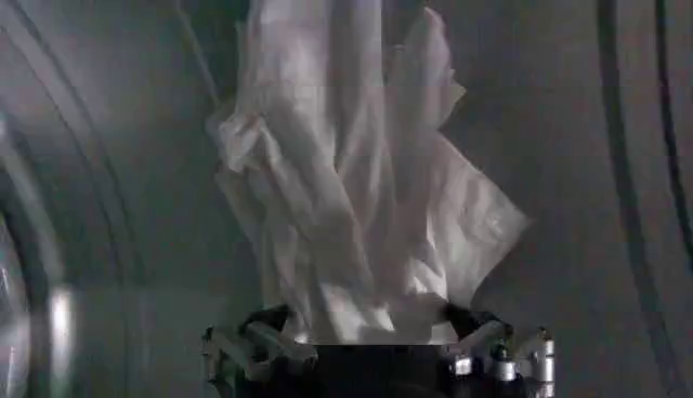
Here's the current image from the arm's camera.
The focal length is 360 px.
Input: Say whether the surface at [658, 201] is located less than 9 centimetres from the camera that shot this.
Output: No.
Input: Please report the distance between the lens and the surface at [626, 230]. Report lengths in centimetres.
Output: 22 centimetres.
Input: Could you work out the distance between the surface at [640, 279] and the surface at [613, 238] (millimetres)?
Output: 30 millimetres.
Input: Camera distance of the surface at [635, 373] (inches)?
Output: 9 inches.
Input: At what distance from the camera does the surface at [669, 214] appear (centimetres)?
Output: 22 centimetres.
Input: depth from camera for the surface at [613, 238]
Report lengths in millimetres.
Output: 226 millimetres.
